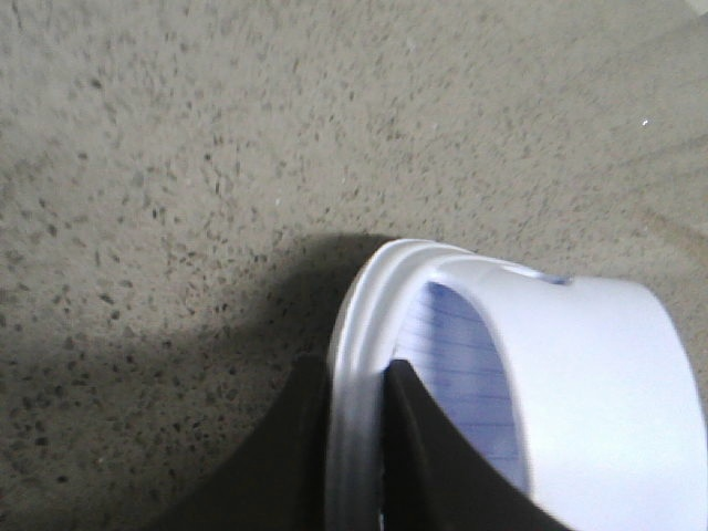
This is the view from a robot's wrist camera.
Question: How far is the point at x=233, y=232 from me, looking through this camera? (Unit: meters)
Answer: Around 0.154 m

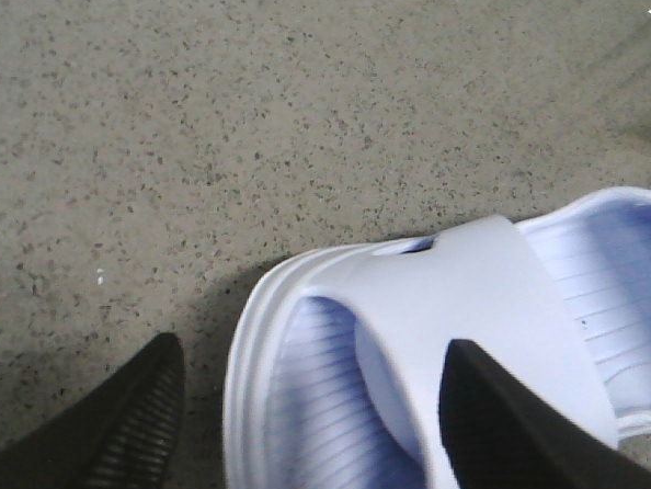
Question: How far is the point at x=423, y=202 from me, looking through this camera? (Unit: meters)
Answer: Around 0.275 m

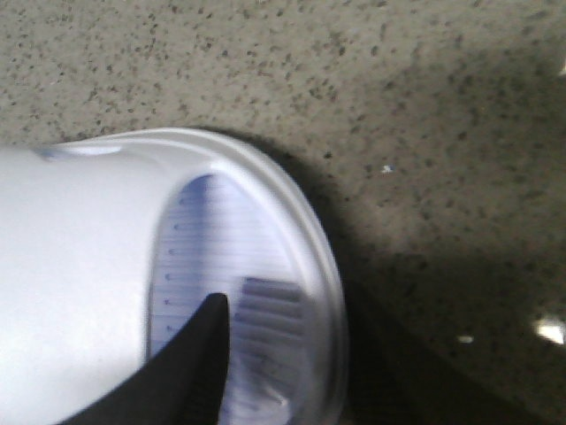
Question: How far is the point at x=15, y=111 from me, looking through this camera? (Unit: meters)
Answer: Around 0.201 m

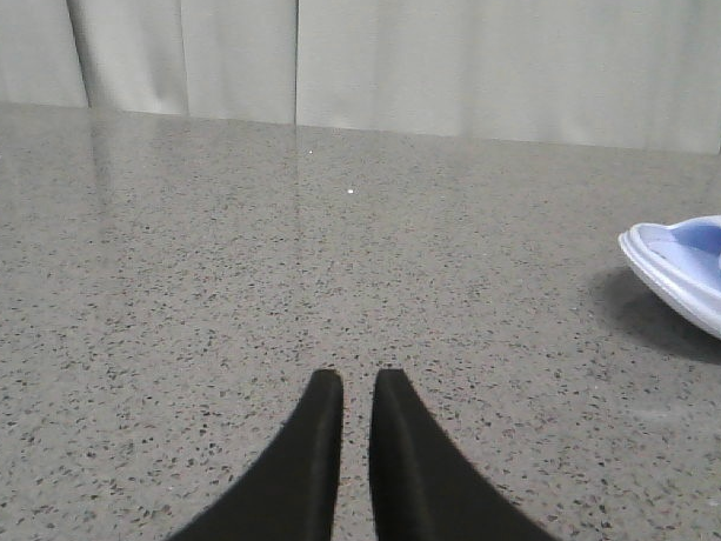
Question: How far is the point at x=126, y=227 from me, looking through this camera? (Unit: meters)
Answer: Around 0.373 m

